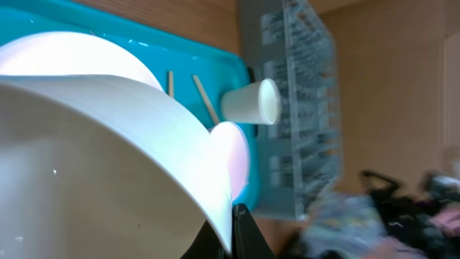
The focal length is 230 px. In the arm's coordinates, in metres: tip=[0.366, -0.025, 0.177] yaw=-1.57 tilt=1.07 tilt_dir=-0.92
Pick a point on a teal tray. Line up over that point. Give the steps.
Teal tray: at (167, 52)
Where the gripper would land: (122, 193)
Offset right in the image ≈ 0.119 m
Offset up in the image ≈ 0.159 m
Image right, in the arm's axes = (cos(yaw), sin(yaw)) = (cos(-1.57), sin(-1.57)) = (0.001, -1.000)
Image up, in the arm's axes = (-sin(yaw), cos(yaw)) = (1.000, 0.001)
Move = offset right × image right + offset up × image up = 0.119 × (0.001, -1.000) + 0.159 × (1.000, 0.001) = (0.159, -0.119) m
Goal = tip + move = (0.366, -0.025) + (0.159, -0.119) = (0.525, -0.144) m
Distance to move = √(0.159² + (-0.119)²) = 0.199 m
Lined up to begin with (within 0.02 m)? 0.199 ≥ 0.02, so no
